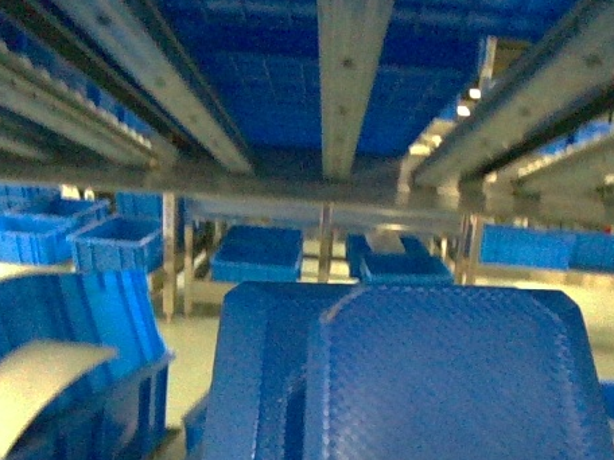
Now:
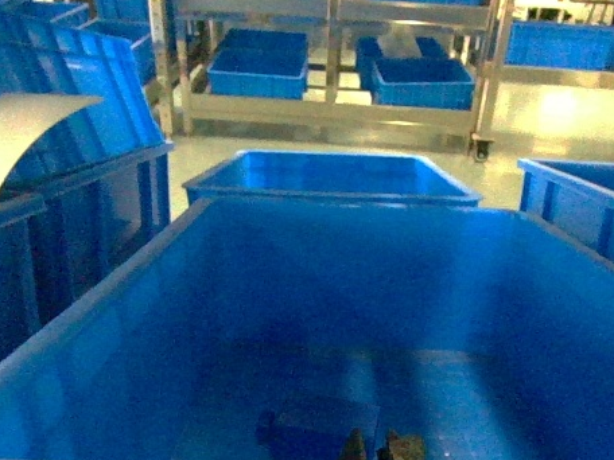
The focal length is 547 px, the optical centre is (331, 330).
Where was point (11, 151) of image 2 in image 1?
[28, 408]
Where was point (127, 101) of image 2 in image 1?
[137, 324]
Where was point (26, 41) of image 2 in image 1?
[57, 295]
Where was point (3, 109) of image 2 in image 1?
[26, 361]
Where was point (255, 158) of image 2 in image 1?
hidden
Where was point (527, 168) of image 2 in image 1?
hidden
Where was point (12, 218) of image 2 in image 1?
out of view
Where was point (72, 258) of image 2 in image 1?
out of view
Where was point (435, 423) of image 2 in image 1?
out of view
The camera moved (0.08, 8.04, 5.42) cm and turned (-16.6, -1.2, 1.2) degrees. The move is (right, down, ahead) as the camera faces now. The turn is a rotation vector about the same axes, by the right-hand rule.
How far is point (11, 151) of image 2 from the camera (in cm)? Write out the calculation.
Same point in image 1: (28, 408)
Lens distortion: small
Corrected for the turn = (28, 408) rotated by (16.6, 1.2, -1.2) degrees = (43, 255)
Shift in y = 255 - 151 = 104 px
Pixels from centre = 255 - 330 = -75 px
Depth = (focal length * move down - pixels from centre * move ahead) / shift = (547 * 8.04 - (-75) * 5.42) / 104 = (4397.88 - (-406.5)) / 104 = 4804.38 / 104 = 46.2 cm
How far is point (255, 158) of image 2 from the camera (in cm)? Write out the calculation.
Same point in image 1: hidden, so can't triangulate
Estimated depth: about 95.3 cm
